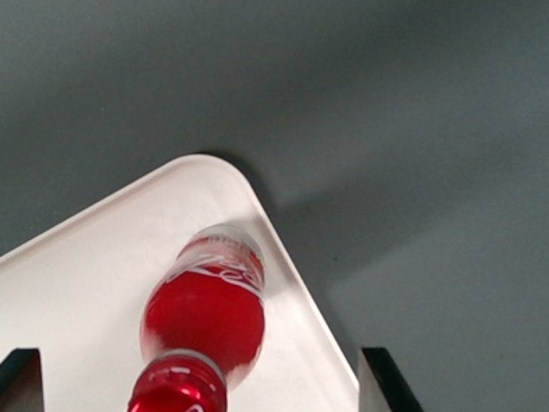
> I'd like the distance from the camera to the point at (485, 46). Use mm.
About 320mm
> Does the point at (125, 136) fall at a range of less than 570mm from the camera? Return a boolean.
True
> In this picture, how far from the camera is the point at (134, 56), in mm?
About 308mm
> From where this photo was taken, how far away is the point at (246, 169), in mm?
About 320mm
